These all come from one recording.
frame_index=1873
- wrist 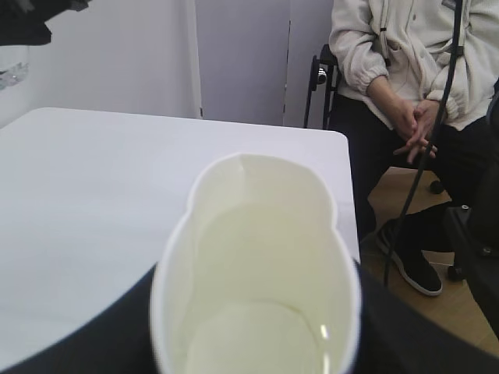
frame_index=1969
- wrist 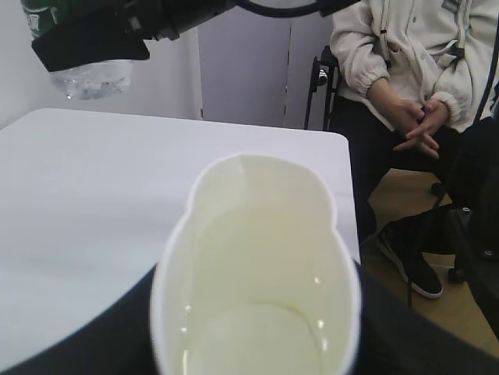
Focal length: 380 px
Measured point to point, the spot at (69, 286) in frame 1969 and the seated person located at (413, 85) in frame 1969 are 1.044 meters apart.
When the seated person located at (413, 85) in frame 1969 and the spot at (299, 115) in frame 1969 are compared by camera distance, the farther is the spot at (299, 115) in frame 1969.
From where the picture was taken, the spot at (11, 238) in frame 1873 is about 0.430 meters away.
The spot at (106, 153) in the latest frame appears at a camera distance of 0.601 meters.
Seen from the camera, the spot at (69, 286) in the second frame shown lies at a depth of 0.375 meters.
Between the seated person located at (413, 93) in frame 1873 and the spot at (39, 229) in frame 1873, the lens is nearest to the spot at (39, 229) in frame 1873.
